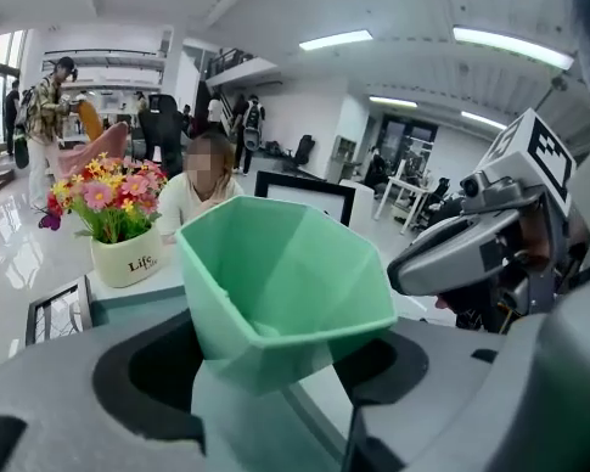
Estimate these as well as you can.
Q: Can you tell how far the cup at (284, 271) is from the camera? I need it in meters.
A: approximately 0.10 m
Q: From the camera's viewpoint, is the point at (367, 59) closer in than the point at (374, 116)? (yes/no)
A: yes
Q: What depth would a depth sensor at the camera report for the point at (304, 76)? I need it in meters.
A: approximately 3.83 m
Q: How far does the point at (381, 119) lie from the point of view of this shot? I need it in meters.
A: approximately 4.77 m
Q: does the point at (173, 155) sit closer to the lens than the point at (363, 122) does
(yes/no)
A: yes
